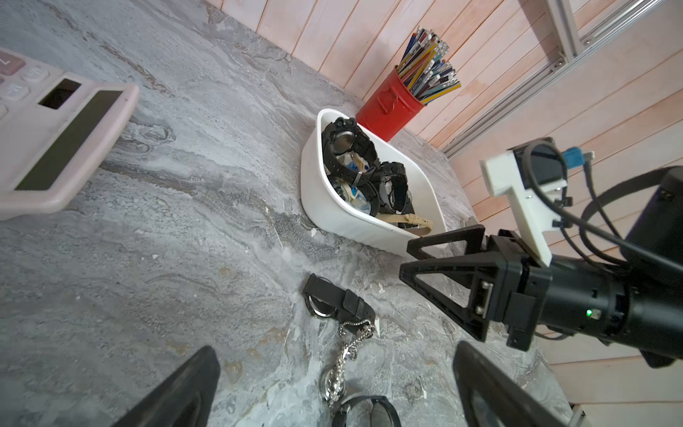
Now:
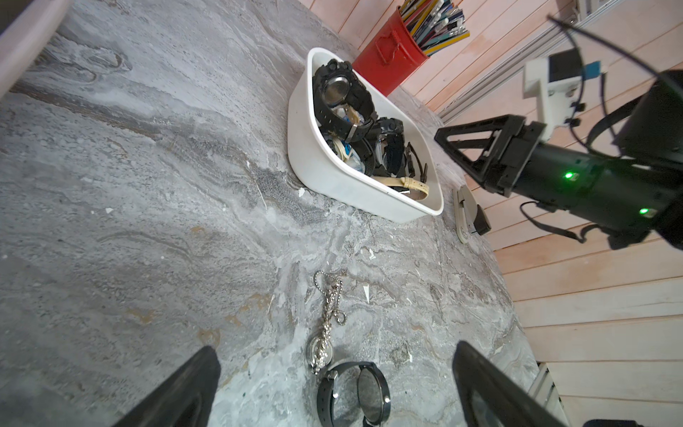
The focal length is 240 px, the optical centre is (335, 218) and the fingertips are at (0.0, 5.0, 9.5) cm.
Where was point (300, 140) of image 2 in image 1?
[311, 187]
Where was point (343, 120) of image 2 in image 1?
[349, 168]
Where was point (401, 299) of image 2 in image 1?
[412, 333]
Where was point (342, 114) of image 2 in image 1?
[348, 160]
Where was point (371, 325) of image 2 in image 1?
[383, 359]
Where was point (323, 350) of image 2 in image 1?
[337, 383]
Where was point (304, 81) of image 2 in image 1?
[314, 137]
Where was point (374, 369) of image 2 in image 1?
[386, 403]
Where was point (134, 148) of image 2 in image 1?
[176, 203]
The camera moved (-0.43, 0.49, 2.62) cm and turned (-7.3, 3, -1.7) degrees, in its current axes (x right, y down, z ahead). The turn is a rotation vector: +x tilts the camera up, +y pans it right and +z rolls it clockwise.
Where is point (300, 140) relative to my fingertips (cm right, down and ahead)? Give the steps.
In image 1: (311, 187)
Lens distortion: small, but non-square pixels can throw off triangulation
Depth by eye: about 23.4 cm
Right of the camera: about -3.4 cm
Down from the camera: about -7.1 cm
From the fingertips = (right, down, depth) - fingertips = (-3.4, -7.1, 23.4) - (0.0, 5.0, 9.5) = (-3.4, -12.1, 13.9) cm
Between the fingers? no
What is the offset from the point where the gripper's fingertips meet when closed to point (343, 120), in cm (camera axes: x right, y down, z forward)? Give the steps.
In image 1: (349, 168)
Lens distortion: small, but non-square pixels can throw off triangulation
Depth by eye: about 24.4 cm
Right of the camera: about 0.8 cm
Down from the camera: about -9.3 cm
From the fingertips = (right, down, depth) - fingertips = (0.8, -9.3, 24.4) - (0.0, 5.0, 9.5) = (0.8, -14.3, 14.9) cm
Between the fingers? no
